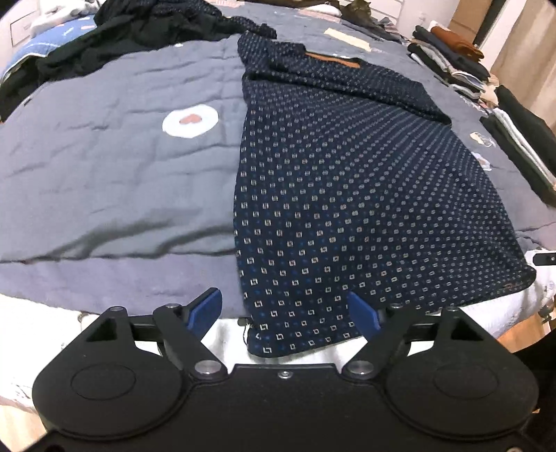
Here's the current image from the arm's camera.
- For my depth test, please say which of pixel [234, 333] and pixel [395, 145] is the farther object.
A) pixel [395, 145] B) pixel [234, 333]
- A) pixel [395, 145]
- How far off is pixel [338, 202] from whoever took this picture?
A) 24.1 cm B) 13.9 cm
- A) 24.1 cm
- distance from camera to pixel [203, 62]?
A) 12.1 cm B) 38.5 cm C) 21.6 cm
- B) 38.5 cm
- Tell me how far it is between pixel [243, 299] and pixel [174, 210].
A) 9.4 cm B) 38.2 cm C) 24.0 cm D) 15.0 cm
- A) 9.4 cm
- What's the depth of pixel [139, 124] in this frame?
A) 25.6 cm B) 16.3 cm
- A) 25.6 cm
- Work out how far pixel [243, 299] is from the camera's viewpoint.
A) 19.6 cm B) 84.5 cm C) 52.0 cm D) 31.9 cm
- A) 19.6 cm
